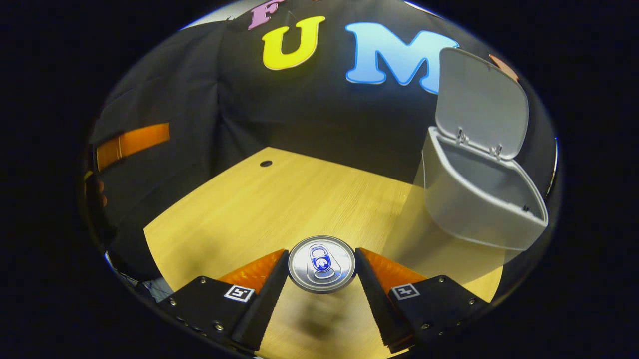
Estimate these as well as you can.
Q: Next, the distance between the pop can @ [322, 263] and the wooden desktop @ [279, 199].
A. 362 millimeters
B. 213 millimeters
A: A
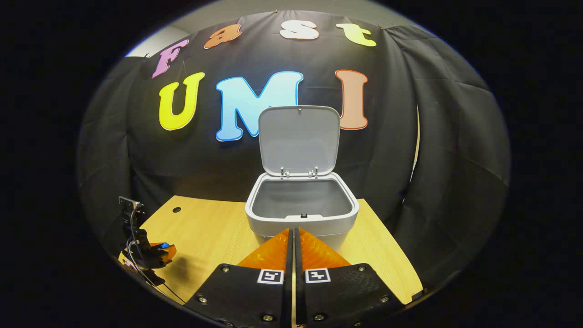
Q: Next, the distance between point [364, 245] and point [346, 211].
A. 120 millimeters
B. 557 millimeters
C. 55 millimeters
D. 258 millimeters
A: D
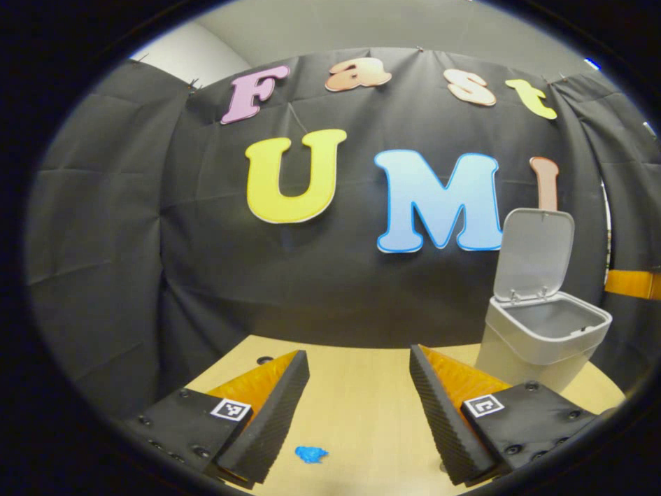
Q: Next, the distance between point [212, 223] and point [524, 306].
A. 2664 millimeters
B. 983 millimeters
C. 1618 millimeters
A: B
